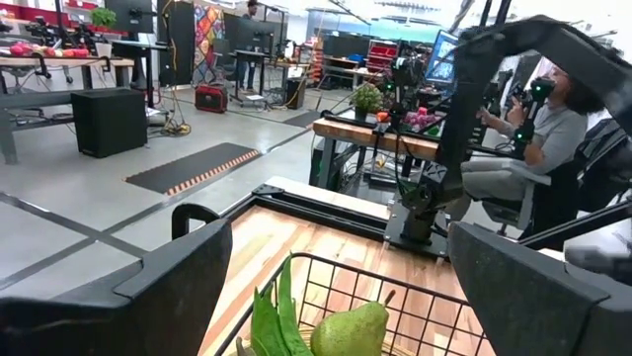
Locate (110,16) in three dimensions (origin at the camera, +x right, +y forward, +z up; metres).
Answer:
(-2.090, 3.178, 1.649)

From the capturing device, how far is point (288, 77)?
5475 millimetres

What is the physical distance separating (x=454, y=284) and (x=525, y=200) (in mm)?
1124

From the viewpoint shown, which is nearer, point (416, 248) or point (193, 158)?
point (416, 248)

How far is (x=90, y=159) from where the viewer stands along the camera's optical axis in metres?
2.869

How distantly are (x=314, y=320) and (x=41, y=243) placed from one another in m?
2.009

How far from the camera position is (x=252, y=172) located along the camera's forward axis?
3.060 meters

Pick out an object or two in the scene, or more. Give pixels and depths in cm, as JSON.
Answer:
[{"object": "pale green pear", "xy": [351, 329], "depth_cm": 33.4}]

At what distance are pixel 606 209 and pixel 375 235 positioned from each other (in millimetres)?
390

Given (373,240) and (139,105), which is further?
(139,105)

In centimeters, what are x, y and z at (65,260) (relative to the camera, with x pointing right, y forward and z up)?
(-131.7, 165.0, -41.8)

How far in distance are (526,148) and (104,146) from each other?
10.724ft

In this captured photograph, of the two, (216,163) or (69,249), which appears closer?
(69,249)

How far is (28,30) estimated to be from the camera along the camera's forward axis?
9.820 feet

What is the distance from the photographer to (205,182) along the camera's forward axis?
275.3 centimetres

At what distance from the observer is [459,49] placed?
0.529 meters

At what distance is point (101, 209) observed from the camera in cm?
214.3

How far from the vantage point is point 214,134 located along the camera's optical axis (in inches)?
157.15
